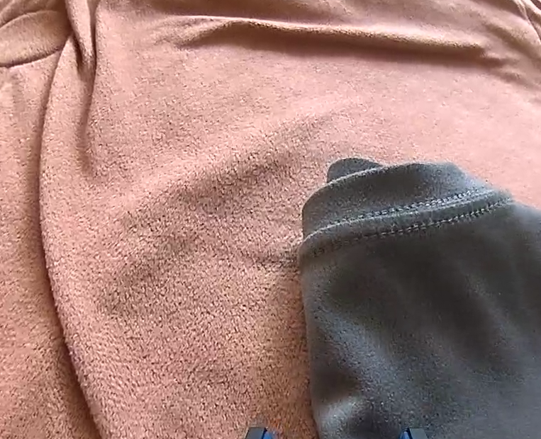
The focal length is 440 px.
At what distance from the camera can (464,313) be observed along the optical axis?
0.416ft

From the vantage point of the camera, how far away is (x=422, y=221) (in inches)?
5.16

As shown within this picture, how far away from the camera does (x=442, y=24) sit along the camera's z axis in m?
0.29

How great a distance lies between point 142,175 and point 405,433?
0.12 metres

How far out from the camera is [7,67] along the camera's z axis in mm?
192

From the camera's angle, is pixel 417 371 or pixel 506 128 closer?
pixel 417 371

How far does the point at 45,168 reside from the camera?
149 mm

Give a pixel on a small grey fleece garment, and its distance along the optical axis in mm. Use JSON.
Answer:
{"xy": [514, 374], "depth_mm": 123}

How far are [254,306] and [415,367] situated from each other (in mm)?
54

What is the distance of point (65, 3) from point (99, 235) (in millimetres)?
168

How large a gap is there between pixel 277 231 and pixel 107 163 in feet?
0.23

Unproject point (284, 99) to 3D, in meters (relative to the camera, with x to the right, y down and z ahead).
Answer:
(0.005, -0.058, 0.205)

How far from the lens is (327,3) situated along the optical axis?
26.6cm

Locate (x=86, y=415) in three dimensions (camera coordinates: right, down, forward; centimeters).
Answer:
(-5.3, 5.0, 10.5)

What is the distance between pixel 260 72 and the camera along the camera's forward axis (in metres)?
0.21

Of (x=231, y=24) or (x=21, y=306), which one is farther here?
(x=231, y=24)

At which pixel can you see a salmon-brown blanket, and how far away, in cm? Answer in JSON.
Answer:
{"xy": [81, 190], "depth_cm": 15.2}

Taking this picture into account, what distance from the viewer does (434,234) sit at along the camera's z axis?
0.13 metres

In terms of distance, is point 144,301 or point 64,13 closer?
point 144,301
